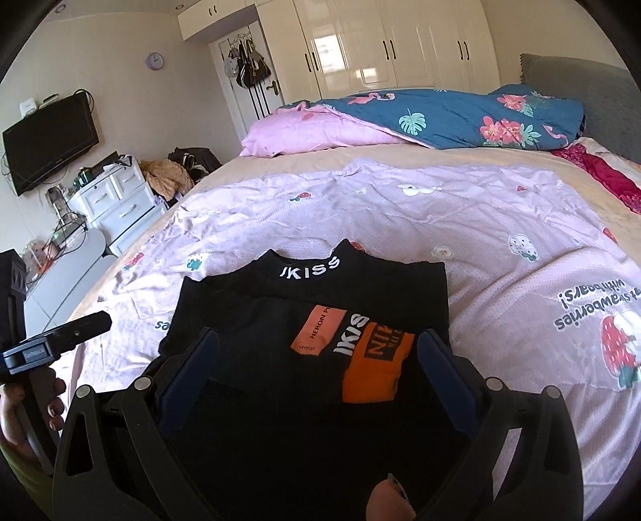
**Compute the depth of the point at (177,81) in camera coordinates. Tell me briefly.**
Estimated at 182.1 cm.

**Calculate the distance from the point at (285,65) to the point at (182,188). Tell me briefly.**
~171.3 cm

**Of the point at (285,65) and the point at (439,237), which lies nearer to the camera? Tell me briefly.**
Should be the point at (439,237).

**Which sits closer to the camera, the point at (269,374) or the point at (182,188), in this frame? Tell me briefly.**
The point at (269,374) is the nearer one.

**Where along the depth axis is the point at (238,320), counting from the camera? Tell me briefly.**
30.7 cm, roughly.

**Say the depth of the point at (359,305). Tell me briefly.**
The depth is 28.6 cm.

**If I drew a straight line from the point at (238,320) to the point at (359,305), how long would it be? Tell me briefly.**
They're about 15.7 cm apart.

